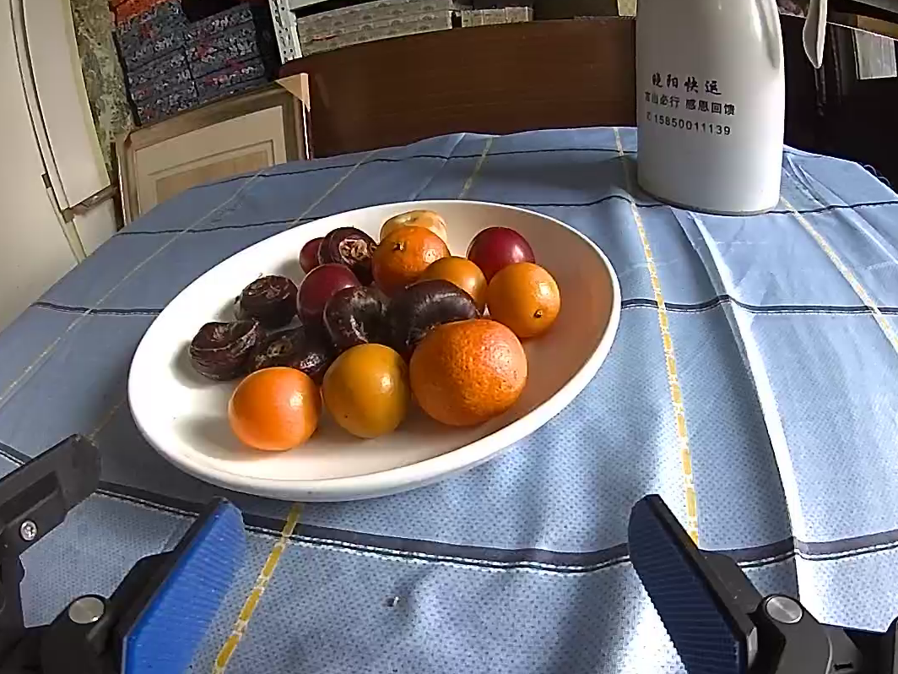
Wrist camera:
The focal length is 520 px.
**In the OpenGL convention, where the camera looks down the negative z axis, which object has the more negative z value, the large orange at (469,369) or the white thermos jug?**
the white thermos jug

**Pulled directly away from the camera, would the large orange at (469,369) lead the way ahead of the white thermos jug?**
no

**Which way, right or left in the camera view, would the white thermos jug need to slide to close the horizontal gap with the large orange at (469,369)?**
left

**Suppose a coordinate system puts the white thermos jug at a lower x than the large orange at (469,369). Toward which image side, right or left, does x increase?**
left

**Using top-left origin pixel coordinates, which of the large orange at (469,369) or the white thermos jug has the maximum vertical coordinate?**
the large orange

**Calling sorted(objects, key=lambda o: o.y) on pixel coordinates with y pointing down, which is last, the white thermos jug or the large orange at (469,369)?**
the large orange

